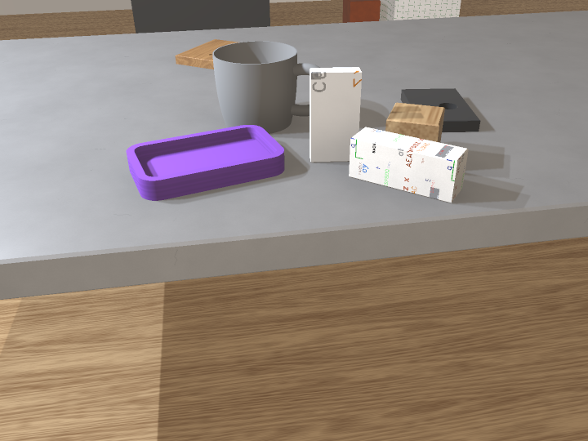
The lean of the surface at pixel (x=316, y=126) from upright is 0 degrees.
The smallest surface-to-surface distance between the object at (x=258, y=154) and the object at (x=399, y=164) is 5.0 centimetres.
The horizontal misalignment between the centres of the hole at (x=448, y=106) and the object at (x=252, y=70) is 17.5 centimetres.
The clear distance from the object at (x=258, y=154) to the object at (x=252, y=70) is 1.2 centimetres.
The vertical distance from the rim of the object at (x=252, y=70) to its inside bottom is 5.6 centimetres.
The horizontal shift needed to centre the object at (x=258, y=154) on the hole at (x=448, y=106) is 23.4 centimetres.
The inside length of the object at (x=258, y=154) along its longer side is 10.0 centimetres.
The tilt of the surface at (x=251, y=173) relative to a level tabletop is 90 degrees.
